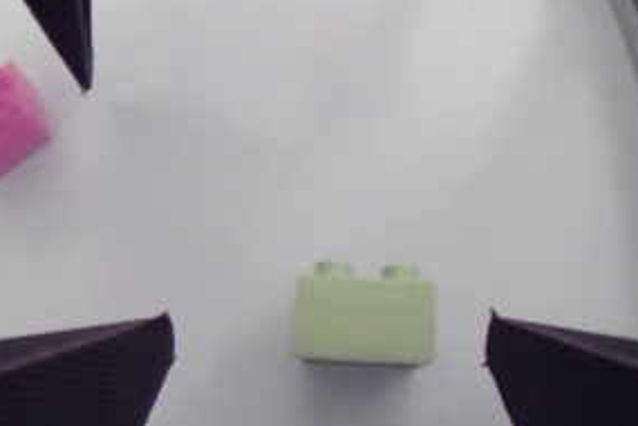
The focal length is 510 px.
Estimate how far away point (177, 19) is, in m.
0.19
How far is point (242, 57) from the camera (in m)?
0.18
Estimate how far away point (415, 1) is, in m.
0.18
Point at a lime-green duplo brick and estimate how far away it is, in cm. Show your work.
Pixel: (361, 315)
Edge pixels: (295, 310), (434, 316)
Apparent size = sqrt((434 - 295)^2 + (316 - 310)^2) = 139 px
Physical size: about 3.1 cm
Depth = focal length * physical size / apparent size = 510 * 3.1 / 139 = 11.4 cm
